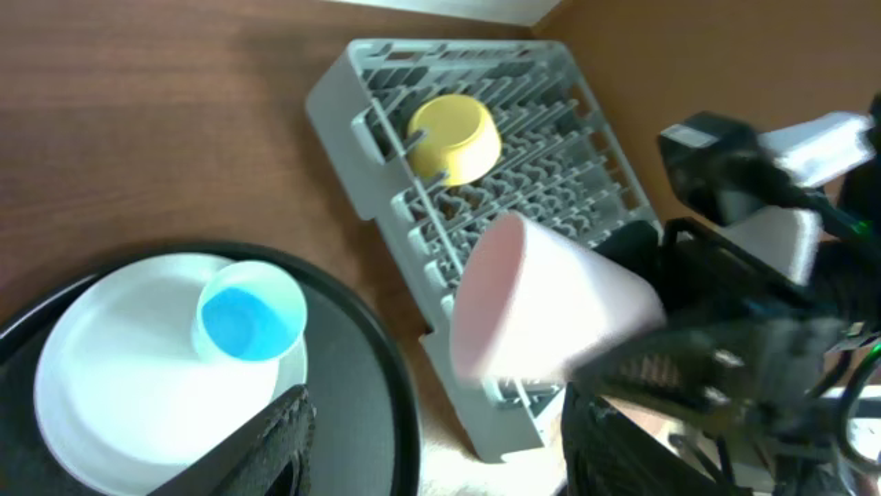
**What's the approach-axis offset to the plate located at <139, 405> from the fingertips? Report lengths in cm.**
18.0 cm

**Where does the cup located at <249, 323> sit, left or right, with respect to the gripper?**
Left

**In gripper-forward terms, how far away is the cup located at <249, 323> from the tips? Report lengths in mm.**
254 mm

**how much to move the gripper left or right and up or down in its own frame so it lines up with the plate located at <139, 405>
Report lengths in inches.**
9.1 in to the left, 7.3 in down

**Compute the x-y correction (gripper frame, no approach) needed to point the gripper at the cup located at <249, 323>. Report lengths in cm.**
17.0 cm to the left, 16.0 cm down

